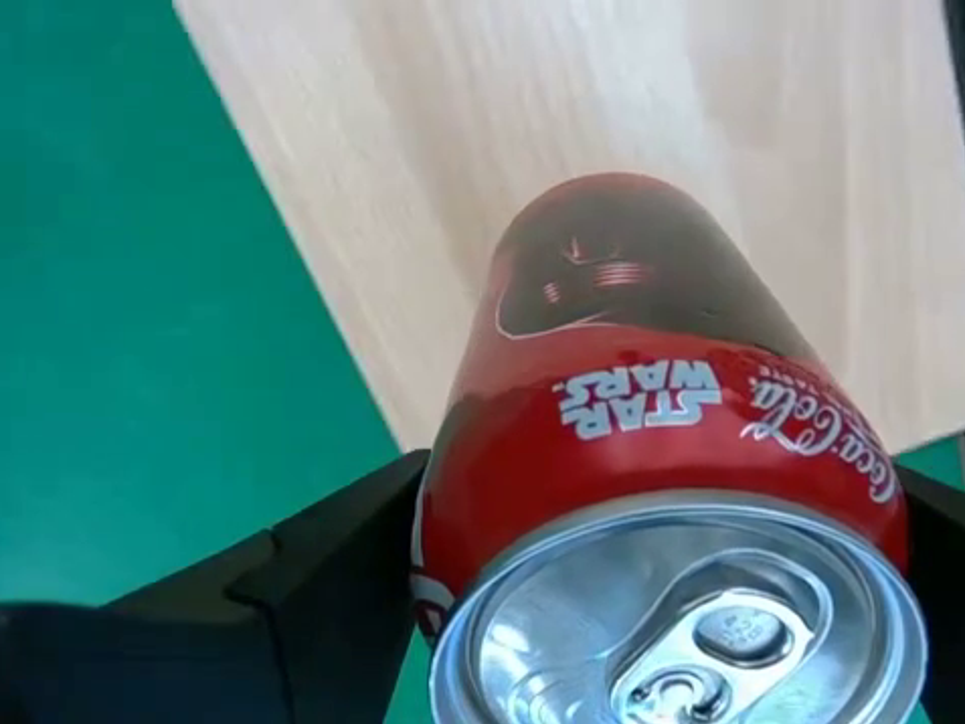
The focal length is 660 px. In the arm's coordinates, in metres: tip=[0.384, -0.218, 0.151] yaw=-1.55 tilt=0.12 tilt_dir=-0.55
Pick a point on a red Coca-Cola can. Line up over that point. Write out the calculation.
Red Coca-Cola can: pixel (668, 468)
Where the gripper would land: (646, 478)
Gap right in the picture ≈ -0.005 m, ignoring height (the point only appears right of the landing spot because of the viewpoint)
Gap up in the picture ≈ 0.019 m
Picture right, in the arm's axes = (cos(yaw), sin(yaw)) = (cos(-1.55), sin(-1.55)) = (0.021, -1.000)
Picture up, in the arm's axes = (-sin(yaw), cos(yaw)) = (1.000, 0.021)
Move = gap right * picture right + gap up * picture up = -0.005 * (0.021, -1.000) + 0.019 * (1.000, 0.021) = (0.019, 0.005) m
Goal = tip + move = (0.384, -0.218) + (0.019, 0.005) = (0.403, -0.213) m
Distance to move = sqrt(0.019^2 + 0.005^2) = 0.01965 m
Lined up to begin with (within 0.02 m)? 0.01965 < 0.02, so yes
